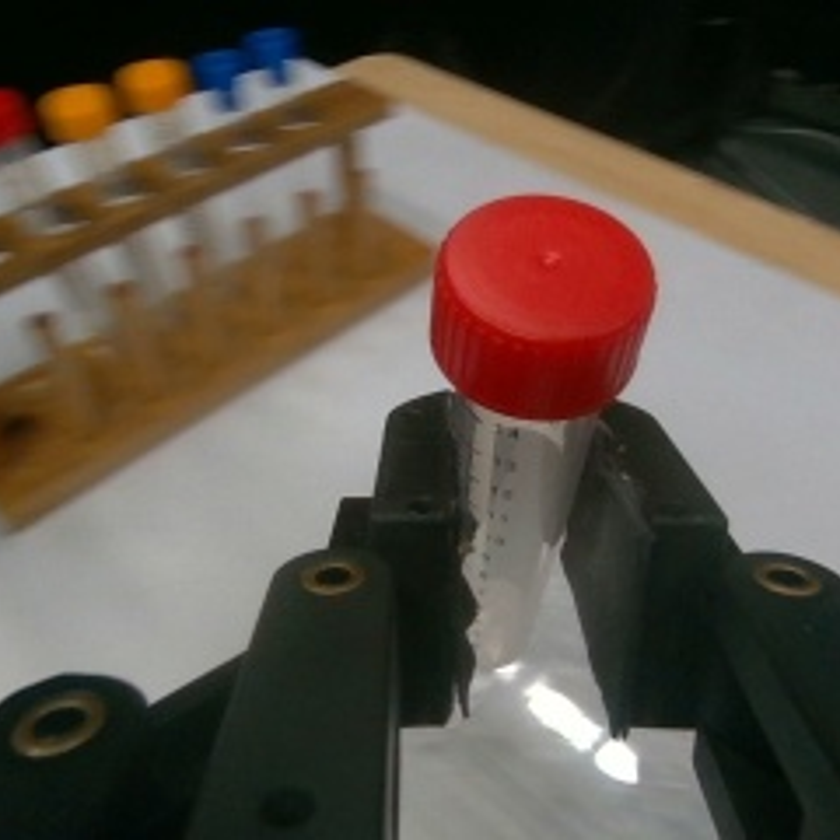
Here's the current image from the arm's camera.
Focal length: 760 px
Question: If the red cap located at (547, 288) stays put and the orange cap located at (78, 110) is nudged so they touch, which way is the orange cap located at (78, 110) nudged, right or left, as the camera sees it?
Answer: Right

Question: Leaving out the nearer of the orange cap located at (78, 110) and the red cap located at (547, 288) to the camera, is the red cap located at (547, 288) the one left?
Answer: No

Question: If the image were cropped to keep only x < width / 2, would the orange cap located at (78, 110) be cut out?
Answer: No

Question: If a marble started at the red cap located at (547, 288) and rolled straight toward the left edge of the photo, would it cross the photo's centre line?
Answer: Yes

